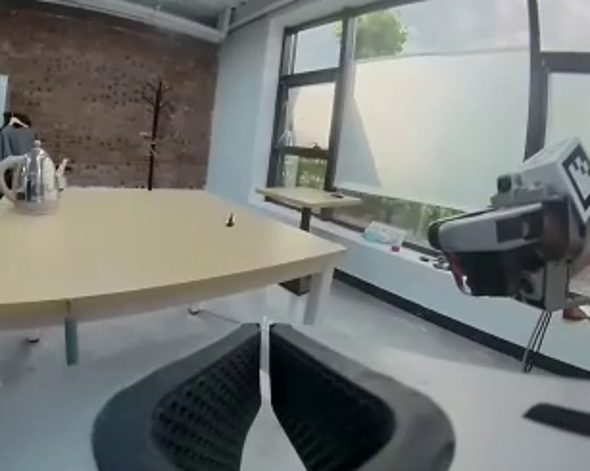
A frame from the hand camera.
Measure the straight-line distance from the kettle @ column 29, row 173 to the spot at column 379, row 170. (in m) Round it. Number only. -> 2.3
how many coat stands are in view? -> One
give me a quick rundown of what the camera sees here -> A bright room with a large light-wood table, a shiny kettle at its left end and a small dark object nearer the right side. Behind it are a coat stand, a small side table and big windows with greenery outside. Black gripper fingers are at the bottom, and another device with a black-and-white marker is on the right.
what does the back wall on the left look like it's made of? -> Brick
